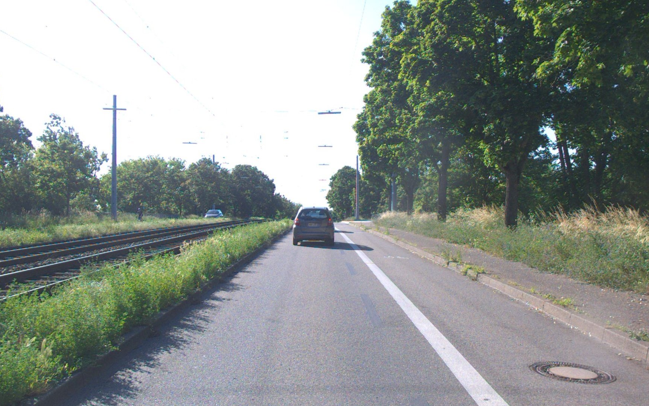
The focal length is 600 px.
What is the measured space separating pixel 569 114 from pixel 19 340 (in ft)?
57.4

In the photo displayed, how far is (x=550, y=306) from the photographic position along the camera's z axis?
9.28m

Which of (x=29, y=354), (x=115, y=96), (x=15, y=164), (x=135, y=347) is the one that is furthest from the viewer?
(x=115, y=96)

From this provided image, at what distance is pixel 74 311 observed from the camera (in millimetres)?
5604

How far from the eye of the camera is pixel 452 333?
725cm

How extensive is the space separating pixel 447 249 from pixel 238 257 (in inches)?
295

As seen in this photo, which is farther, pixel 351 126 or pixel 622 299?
pixel 351 126

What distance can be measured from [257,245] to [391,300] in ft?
34.3

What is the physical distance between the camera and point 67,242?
21552 millimetres

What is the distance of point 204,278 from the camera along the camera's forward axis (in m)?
10.9

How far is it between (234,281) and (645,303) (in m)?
7.26

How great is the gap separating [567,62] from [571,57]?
11cm

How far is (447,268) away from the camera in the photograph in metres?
15.4

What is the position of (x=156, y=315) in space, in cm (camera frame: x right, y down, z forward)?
(-201, 129, 727)

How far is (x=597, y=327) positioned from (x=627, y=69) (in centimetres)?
567

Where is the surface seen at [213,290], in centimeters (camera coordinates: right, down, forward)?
(-200, 150, 1091)

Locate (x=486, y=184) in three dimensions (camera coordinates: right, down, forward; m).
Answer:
(12.20, -1.31, 45.23)

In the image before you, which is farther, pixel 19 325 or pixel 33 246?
pixel 33 246

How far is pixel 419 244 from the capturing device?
75.7 feet

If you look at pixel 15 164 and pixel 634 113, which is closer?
pixel 634 113

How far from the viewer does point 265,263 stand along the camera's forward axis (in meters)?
15.7

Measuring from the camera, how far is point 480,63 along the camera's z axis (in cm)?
2043

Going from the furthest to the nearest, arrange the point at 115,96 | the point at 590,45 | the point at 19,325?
the point at 115,96
the point at 590,45
the point at 19,325
